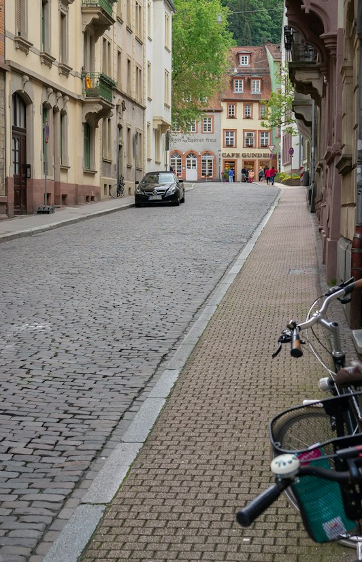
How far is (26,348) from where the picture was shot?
10.5m

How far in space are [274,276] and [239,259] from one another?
2947 millimetres

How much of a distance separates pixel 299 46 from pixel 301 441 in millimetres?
24336

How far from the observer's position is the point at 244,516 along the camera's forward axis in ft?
7.07

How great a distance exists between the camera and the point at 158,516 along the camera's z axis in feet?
18.4

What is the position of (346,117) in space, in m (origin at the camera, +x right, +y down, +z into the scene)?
(2.47, -2.44, 14.61)

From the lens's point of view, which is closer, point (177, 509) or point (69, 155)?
point (177, 509)

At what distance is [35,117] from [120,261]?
14.9 meters

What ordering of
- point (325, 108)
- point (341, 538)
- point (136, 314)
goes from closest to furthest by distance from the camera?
1. point (341, 538)
2. point (136, 314)
3. point (325, 108)

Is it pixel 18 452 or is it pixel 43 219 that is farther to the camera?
pixel 43 219

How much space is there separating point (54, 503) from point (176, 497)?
2.41ft

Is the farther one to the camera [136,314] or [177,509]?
[136,314]

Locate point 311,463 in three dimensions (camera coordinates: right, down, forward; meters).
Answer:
(0.36, 0.51, 2.73)

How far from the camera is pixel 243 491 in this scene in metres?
5.94

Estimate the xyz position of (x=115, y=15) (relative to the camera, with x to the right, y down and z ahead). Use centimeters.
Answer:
(-316, -1280, 4743)

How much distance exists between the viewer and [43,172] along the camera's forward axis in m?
33.8

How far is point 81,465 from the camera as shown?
665 cm

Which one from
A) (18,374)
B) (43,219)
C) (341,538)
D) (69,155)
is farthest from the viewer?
(69,155)

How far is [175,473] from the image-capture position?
638 centimetres

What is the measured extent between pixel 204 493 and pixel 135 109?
4988cm

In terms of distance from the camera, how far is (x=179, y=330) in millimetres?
11749

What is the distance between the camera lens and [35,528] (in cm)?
552

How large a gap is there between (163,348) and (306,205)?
28828 mm
